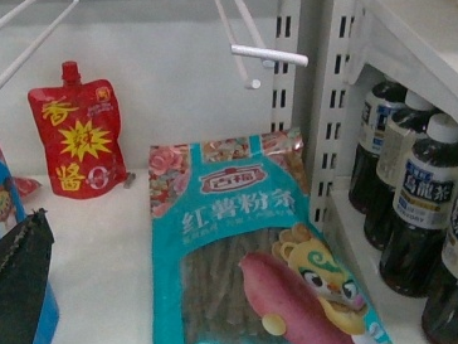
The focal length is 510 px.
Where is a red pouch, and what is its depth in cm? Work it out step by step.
Position in the image: (77, 115)
Opposite edges: (41, 139), (119, 119)
Apparent span = sqrt((119 - 41)^2 + (139 - 119)^2) = 81 px
Real span: about 9.4 cm
Distance from the camera = focal length * real span / apparent span = 510 * 9.4 / 81 = 59.2 cm
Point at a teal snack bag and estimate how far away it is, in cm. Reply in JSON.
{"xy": [267, 323], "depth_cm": 41.7}
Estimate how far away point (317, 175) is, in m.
0.735
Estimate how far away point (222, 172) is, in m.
0.617
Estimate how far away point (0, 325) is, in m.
0.078
